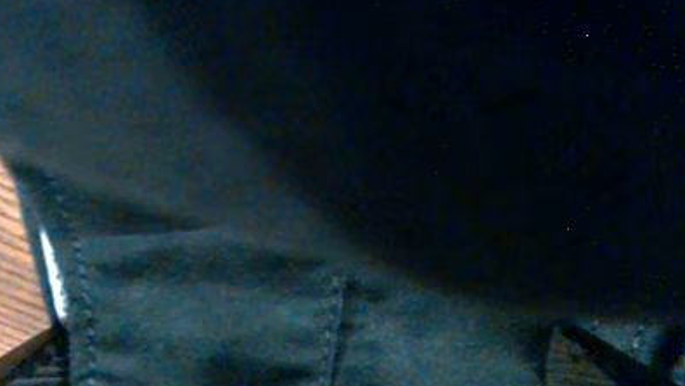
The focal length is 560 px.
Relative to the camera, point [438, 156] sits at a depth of 9.1 centimetres.
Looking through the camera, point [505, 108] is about 8.9 centimetres away.
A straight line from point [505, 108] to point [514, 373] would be 5.5 centimetres long.
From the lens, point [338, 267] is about 9.6 centimetres away.
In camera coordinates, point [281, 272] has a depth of 9.5 centimetres.
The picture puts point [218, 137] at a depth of 8.4 centimetres.
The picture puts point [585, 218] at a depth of 10.0 centimetres.
